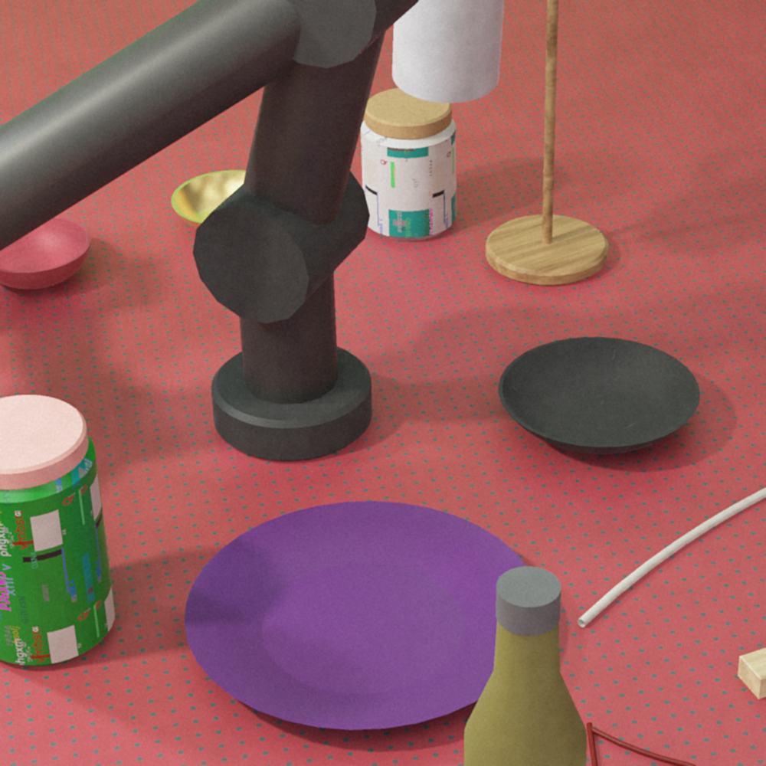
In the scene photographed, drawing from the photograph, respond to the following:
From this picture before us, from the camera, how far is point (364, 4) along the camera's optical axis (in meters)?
1.207

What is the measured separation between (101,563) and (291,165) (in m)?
0.286

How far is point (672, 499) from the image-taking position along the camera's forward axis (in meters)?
1.375

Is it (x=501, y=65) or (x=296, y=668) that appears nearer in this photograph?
(x=296, y=668)

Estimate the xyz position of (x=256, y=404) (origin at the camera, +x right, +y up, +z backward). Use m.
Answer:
(-0.089, -0.015, -1.422)

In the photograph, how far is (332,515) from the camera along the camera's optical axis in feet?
4.399

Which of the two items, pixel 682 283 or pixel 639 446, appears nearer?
pixel 639 446

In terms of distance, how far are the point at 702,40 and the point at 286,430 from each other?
0.814m

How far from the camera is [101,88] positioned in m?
1.247

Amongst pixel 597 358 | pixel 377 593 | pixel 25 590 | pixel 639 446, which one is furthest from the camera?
pixel 597 358

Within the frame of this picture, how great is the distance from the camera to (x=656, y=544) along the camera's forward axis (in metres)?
1.334

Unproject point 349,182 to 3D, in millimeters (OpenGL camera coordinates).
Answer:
(-23, 137, -1387)

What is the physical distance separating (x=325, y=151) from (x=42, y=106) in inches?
7.19

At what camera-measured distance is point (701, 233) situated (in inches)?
66.36

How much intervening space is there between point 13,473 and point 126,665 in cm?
15.6

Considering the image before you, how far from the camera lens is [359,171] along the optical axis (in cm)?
179.5

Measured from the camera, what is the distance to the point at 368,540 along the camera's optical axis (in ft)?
4.359
